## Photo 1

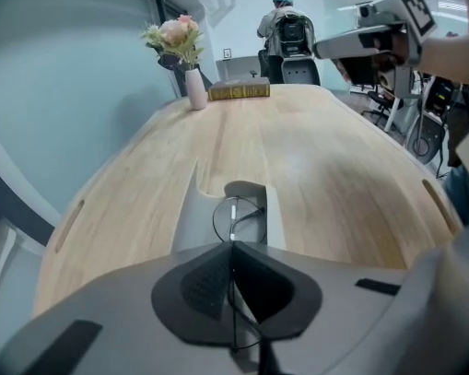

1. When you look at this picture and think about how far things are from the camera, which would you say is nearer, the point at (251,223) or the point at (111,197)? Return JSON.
{"value": "point at (251,223)"}
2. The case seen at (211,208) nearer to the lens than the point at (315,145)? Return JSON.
{"value": true}
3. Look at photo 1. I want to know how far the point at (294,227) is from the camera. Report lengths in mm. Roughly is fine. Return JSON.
{"value_mm": 136}
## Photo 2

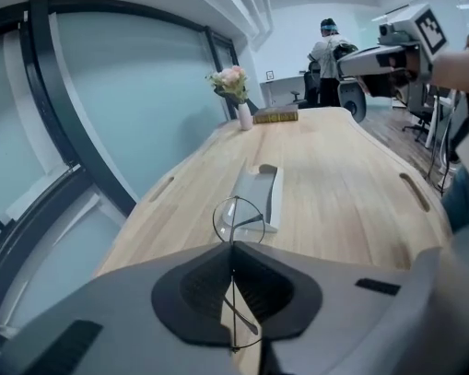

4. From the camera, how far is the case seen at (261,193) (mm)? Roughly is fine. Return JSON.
{"value_mm": 296}
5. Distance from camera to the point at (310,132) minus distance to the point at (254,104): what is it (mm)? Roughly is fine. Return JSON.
{"value_mm": -1836}
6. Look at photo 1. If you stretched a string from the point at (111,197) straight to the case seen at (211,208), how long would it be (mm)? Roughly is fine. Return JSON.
{"value_mm": 193}
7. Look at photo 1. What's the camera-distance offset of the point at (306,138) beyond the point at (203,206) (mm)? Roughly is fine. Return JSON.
{"value_mm": 67}
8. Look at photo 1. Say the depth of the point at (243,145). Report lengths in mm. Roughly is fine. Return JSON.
{"value_mm": 240}
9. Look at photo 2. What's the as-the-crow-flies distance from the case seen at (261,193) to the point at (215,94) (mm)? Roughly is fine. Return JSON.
{"value_mm": 1578}
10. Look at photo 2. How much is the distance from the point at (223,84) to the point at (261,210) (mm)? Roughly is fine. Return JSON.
{"value_mm": 560}
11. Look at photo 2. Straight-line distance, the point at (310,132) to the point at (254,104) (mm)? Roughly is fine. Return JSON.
{"value_mm": 2283}
